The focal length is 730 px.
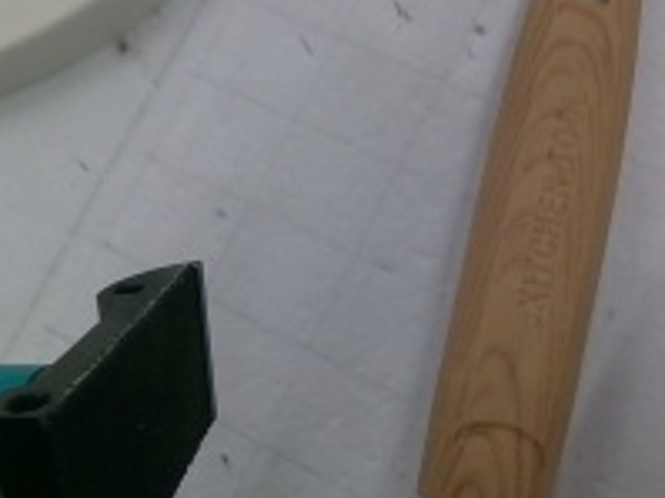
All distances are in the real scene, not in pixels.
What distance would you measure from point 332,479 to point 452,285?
4.2 centimetres

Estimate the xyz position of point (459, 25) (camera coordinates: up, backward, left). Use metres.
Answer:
(0.046, -0.147, -0.026)

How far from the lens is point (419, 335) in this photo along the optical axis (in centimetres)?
13.4

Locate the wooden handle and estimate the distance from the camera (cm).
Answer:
[536,222], 11.7 cm

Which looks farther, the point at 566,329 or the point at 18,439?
the point at 566,329

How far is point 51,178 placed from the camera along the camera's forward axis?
155 millimetres

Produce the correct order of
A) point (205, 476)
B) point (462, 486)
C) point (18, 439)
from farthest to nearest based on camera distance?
point (205, 476) > point (462, 486) > point (18, 439)

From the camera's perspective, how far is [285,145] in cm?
14.8

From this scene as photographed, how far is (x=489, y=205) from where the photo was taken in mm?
122

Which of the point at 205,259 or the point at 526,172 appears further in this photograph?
the point at 205,259

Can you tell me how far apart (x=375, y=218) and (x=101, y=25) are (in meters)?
0.070

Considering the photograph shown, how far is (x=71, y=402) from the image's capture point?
0.071 meters

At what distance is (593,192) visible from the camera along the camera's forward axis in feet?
0.387

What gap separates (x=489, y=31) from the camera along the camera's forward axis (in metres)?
0.146

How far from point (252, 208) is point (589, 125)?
0.217 ft

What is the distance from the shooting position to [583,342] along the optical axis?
4.58 inches

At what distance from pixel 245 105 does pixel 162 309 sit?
0.070 meters

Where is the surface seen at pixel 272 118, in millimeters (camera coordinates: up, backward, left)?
(26, -150, 12)
